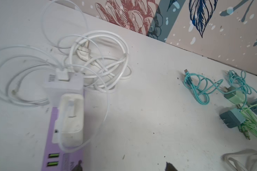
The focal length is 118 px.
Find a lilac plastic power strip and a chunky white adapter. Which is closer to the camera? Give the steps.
Lilac plastic power strip: pixel (65, 162), depth: about 15.7 cm
Chunky white adapter: pixel (72, 117), depth: about 13.2 cm
Compare the depths: 13.2 < 15.7
Answer: chunky white adapter
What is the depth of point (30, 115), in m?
0.201
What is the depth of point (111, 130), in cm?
22.9
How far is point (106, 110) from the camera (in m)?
0.246
